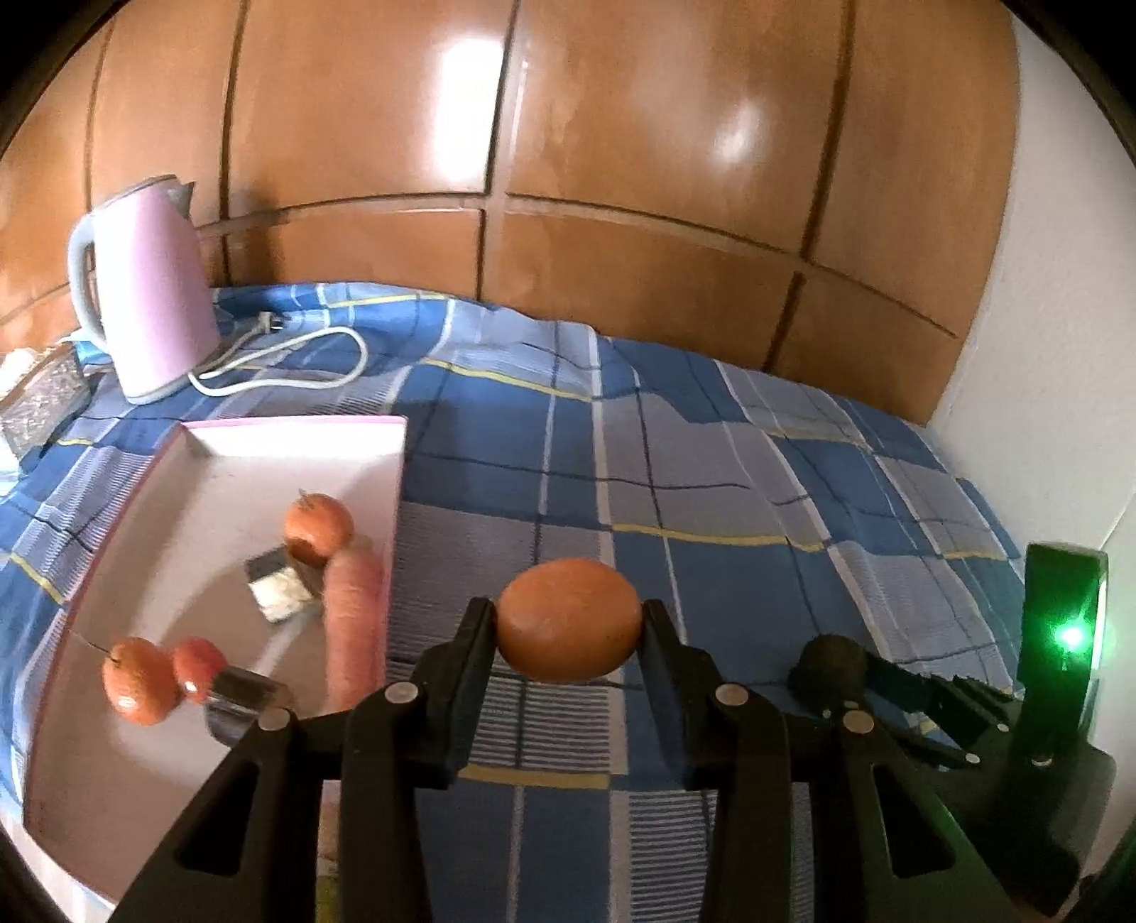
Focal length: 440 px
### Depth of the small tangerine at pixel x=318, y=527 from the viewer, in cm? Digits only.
18.6

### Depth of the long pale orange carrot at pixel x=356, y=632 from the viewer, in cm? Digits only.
15.6

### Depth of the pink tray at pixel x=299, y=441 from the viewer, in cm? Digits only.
25.8

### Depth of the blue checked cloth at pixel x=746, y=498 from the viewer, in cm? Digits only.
30.9

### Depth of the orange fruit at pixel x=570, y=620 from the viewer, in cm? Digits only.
10.1

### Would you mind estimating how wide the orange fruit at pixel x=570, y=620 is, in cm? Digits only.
3.7

